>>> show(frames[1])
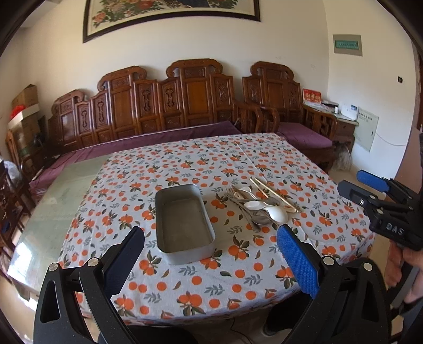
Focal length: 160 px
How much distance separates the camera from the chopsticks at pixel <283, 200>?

Approximately 46.3cm

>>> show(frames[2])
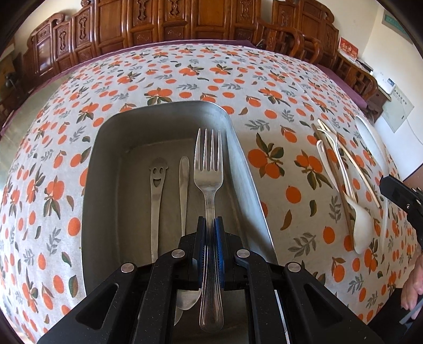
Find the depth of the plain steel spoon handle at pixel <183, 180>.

Approximately 16.1cm

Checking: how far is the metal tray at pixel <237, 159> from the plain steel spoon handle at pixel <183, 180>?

Approximately 6.0cm

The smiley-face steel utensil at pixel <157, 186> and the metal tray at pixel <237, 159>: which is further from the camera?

The smiley-face steel utensil

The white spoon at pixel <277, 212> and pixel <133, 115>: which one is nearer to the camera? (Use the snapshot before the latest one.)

The white spoon at pixel <277, 212>

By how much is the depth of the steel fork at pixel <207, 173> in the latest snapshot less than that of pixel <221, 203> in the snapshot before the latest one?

32.8cm

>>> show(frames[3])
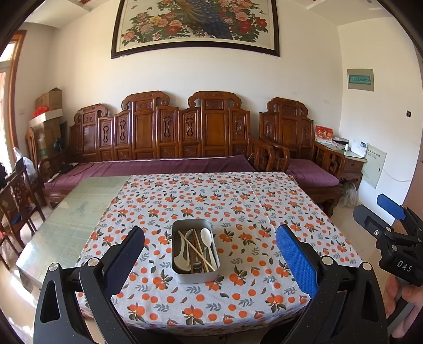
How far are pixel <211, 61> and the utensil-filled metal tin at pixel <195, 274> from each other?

Approximately 171.5cm

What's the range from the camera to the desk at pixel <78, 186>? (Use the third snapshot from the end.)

Approximately 56.1cm

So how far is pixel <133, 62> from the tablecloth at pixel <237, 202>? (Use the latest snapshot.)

Approximately 170.1cm

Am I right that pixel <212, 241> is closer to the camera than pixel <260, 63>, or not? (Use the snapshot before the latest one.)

Yes

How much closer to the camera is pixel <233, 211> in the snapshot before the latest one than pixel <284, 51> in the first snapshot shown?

116.4cm

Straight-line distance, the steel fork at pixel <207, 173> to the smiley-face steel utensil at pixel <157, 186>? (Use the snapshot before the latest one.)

Approximately 5.4cm

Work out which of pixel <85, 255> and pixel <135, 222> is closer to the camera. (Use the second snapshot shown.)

Pixel <85, 255>

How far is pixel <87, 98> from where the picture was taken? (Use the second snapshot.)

Approximately 24.6cm

